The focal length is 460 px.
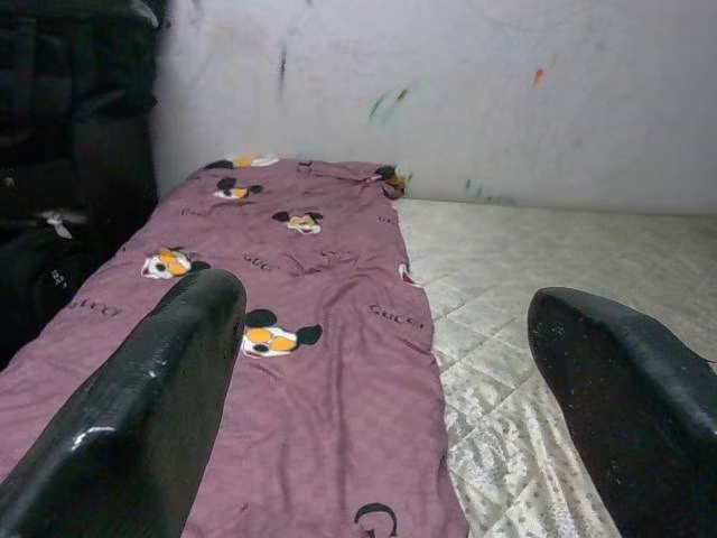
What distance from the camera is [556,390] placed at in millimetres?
92

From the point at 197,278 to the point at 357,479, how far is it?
1.481ft

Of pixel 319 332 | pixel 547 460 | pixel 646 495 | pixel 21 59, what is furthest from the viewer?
pixel 21 59

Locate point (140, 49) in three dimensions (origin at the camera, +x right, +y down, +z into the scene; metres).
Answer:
(-0.497, -0.500, 1.028)

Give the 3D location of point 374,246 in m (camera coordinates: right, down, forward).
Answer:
(0.033, -0.052, 1.005)

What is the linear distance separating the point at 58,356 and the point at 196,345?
0.698 metres

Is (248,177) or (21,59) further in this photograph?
(248,177)

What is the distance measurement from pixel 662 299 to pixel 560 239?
0.307 m

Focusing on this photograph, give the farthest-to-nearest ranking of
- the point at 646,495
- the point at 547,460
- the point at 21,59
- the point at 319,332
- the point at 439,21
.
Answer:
the point at 439,21
the point at 21,59
the point at 319,332
the point at 547,460
the point at 646,495

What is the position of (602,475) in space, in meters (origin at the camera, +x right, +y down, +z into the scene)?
(0.041, 0.035, 0.076)

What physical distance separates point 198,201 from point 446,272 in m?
0.638

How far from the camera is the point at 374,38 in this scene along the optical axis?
3.991ft

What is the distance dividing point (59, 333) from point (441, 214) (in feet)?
3.076

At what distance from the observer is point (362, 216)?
1149 millimetres

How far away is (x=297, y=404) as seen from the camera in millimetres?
579

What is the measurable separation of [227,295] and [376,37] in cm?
129.0

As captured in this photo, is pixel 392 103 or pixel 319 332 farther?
pixel 392 103

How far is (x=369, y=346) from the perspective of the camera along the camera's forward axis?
692 millimetres

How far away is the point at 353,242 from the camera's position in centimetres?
101.2

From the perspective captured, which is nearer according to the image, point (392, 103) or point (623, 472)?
point (623, 472)

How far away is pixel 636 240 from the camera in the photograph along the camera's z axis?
120.2 cm

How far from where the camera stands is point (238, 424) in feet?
1.784

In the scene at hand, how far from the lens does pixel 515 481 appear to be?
20.39 inches
